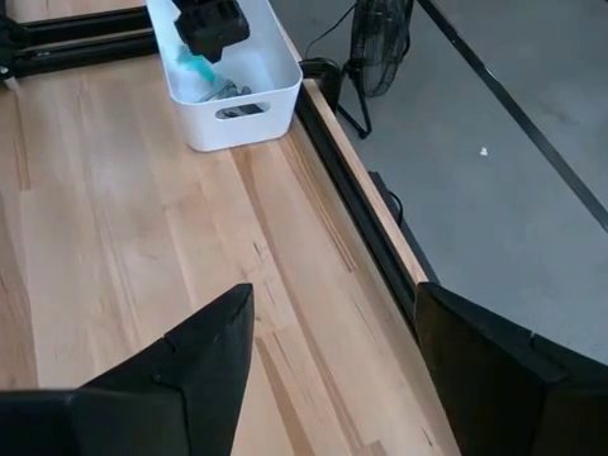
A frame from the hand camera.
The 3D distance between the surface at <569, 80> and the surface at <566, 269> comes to 109 centimetres.
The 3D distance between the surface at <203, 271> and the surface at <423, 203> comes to 128 centimetres.
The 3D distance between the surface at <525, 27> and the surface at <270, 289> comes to 245 centimetres.
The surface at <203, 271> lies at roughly 40 centimetres from the camera.
